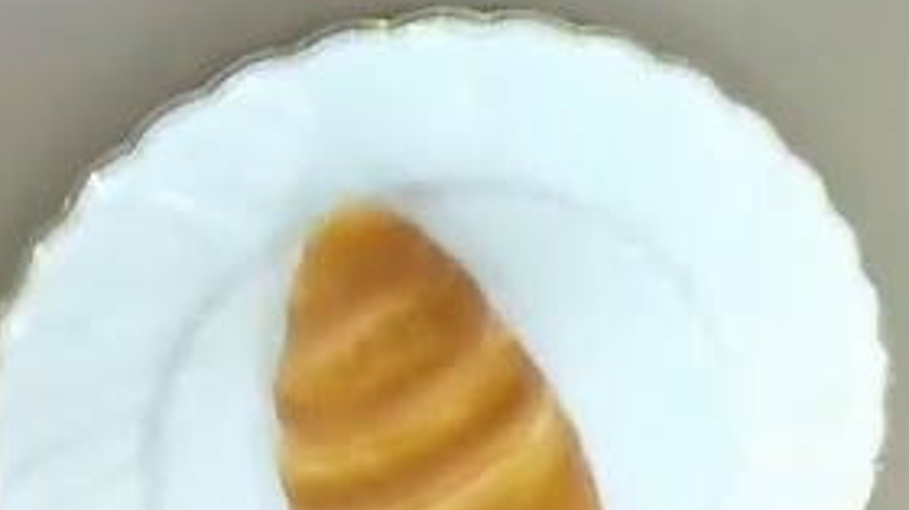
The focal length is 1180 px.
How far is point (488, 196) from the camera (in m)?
0.259
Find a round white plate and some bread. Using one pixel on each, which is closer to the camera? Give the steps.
Round white plate: pixel (670, 258), depth: about 27.3 cm
Bread: pixel (436, 479), depth: about 24.4 cm
Comparison: 24.4 < 27.3
Answer: bread
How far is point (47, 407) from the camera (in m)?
0.250
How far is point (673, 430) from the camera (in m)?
0.293
